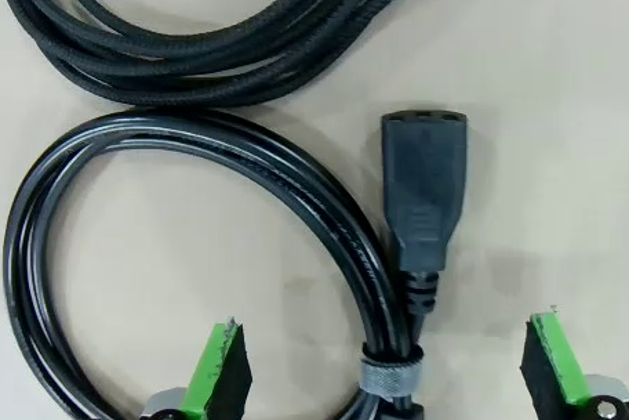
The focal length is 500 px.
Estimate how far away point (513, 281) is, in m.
0.154
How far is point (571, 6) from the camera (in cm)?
13.1
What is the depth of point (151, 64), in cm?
12.9
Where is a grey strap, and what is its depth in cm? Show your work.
Position in the image: (392, 376)
Edges: (360, 377), (418, 379)
Size in the image = sqrt((418 - 360)^2 + (379 - 377)^2) = 58 px
True size: about 1.8 cm
Depth = focal length * true size / size in the image = 500 * 1.8 / 58 = 15.5 cm
